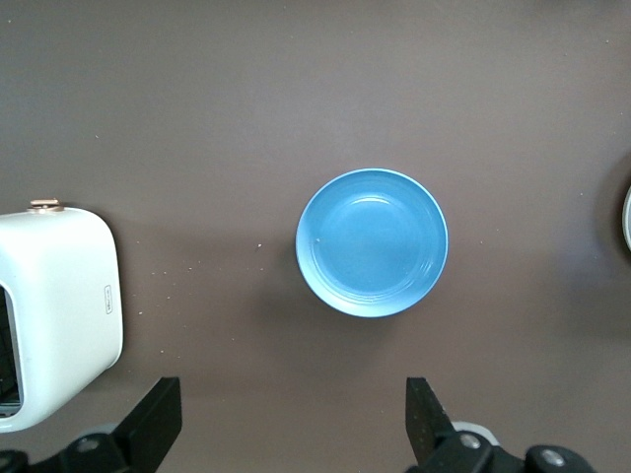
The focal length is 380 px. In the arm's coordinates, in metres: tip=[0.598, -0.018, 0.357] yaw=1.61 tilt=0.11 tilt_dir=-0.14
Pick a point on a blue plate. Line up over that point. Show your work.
Blue plate: at (371, 236)
Spot straight below the gripper: (315, 236)
Error right in the picture ≈ 0.074 m
Error up in the picture ≈ -0.004 m
Picture right, in the arm's axes = (cos(yaw), sin(yaw)) = (cos(1.61), sin(1.61)) = (-0.039, 0.999)
Picture up, in the arm's axes = (-sin(yaw), cos(yaw)) = (-0.999, -0.039)
Move = error right × picture right + error up × picture up = 0.074 × (-0.039, 0.999) + (-0.004) × (-0.999, -0.039) = (0.001, 0.074) m
New position = tip + move = (0.598, -0.018) + (0.001, 0.074) = (0.599, 0.056) m
Length of the move = √(0.001² + 0.074²) = 0.074 m
Lined up before moving (within 0.02 m)? 0.074 ≥ 0.02, so no
